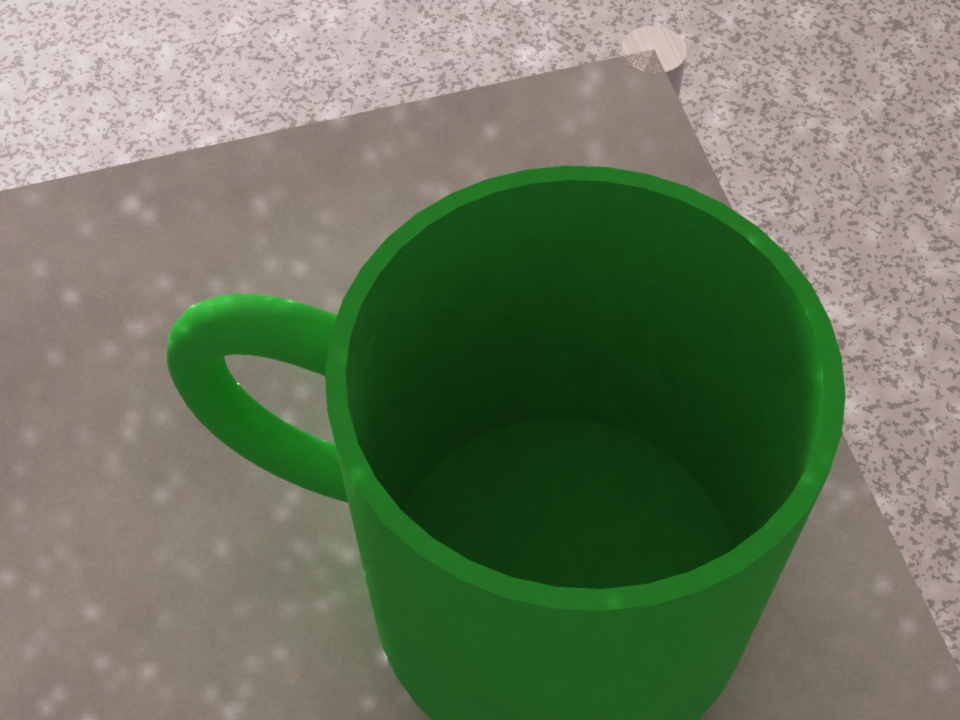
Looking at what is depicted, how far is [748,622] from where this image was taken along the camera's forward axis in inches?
8.05

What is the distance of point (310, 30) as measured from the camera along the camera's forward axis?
49.01 inches

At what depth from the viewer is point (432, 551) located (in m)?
0.173

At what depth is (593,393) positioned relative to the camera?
26.2 centimetres

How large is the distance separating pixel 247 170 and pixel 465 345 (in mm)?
103

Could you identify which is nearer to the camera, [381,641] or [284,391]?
[381,641]

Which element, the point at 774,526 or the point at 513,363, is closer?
the point at 774,526

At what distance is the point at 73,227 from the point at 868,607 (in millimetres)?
197

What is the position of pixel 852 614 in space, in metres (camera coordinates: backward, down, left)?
(-0.253, 0.050, -0.073)

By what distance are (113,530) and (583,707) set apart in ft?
0.365

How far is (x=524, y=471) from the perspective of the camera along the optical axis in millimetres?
266

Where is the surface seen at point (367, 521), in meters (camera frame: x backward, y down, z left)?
(-0.185, 0.023, 0.016)

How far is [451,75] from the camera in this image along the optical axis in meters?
1.211

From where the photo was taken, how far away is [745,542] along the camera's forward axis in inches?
6.81

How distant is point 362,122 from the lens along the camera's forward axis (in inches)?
12.69

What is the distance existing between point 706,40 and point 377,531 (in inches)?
44.21

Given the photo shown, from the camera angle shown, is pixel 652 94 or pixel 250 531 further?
pixel 652 94
